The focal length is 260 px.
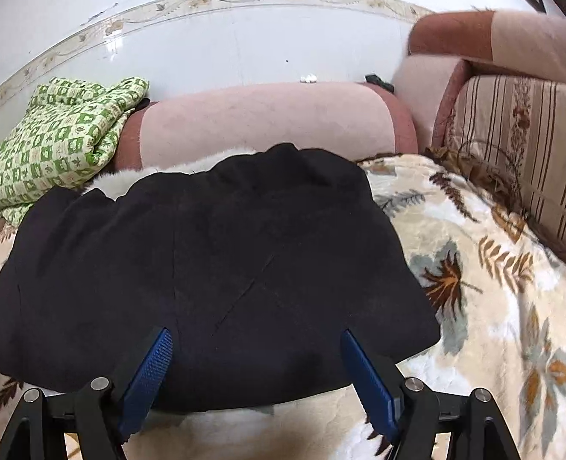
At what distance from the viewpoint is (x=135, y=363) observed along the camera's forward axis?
0.242 ft

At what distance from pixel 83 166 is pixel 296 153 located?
481 mm

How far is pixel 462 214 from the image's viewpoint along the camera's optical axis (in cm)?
40.1

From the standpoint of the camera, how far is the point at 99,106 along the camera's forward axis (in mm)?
466

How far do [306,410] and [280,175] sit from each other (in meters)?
0.209

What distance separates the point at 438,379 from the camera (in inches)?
6.57

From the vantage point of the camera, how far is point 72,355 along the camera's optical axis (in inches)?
4.64

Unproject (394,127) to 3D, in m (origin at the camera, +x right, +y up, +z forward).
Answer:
(0.295, 0.273, 0.609)

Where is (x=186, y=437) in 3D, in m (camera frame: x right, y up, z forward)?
(-0.067, -0.150, 0.137)

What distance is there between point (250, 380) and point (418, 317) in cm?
12.9

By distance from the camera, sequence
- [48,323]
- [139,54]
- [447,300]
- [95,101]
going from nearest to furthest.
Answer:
[48,323] → [447,300] → [95,101] → [139,54]

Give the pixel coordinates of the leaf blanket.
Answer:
[496, 289]

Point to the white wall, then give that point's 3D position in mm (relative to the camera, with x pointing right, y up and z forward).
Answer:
[218, 42], at (-182, 609, 666)

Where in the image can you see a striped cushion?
(535, 144)

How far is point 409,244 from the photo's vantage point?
0.326 meters

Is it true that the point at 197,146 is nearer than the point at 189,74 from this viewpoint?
Yes

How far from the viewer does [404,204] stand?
411mm

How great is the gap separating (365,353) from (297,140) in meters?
0.551

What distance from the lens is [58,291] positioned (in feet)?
0.464

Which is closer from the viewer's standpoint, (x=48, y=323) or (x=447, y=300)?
(x=48, y=323)
